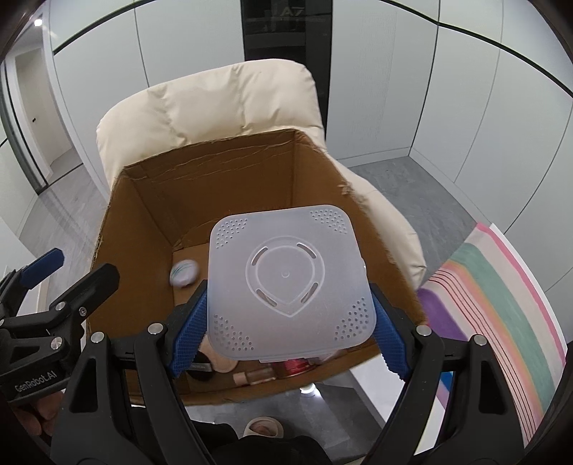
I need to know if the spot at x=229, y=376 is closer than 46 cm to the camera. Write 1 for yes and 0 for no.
1
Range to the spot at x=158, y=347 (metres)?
Around 0.060 m.
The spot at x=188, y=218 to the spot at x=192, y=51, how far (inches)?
Around 25.5 in.
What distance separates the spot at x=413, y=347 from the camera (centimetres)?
Around 6.2 cm.
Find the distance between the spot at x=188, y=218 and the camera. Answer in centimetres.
Around 37.9 cm.
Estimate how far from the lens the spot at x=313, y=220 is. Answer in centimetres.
Around 11.7 cm.
